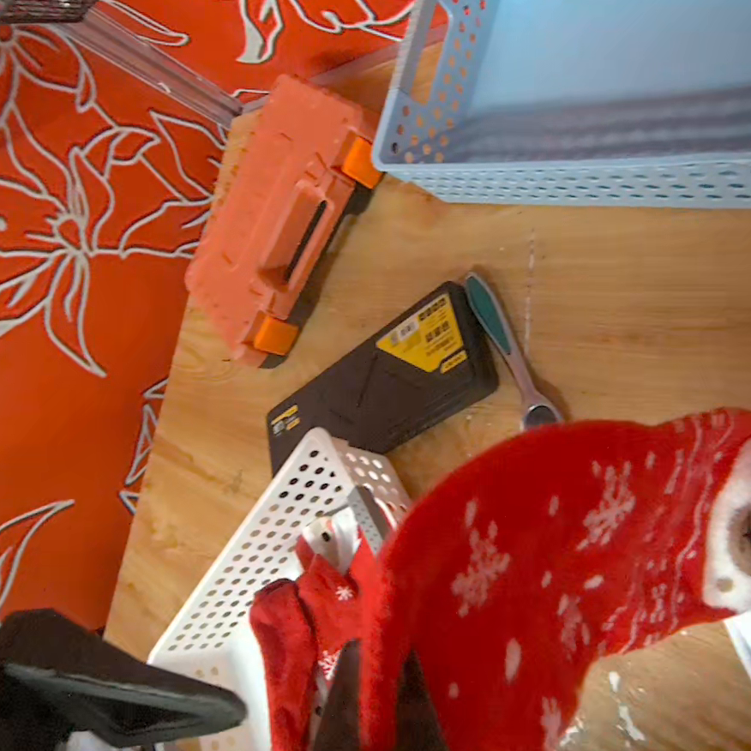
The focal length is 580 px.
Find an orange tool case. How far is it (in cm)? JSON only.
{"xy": [303, 177], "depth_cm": 57.5}
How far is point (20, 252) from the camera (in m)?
0.719
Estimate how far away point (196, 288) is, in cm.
68.5
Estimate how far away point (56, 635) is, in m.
0.212
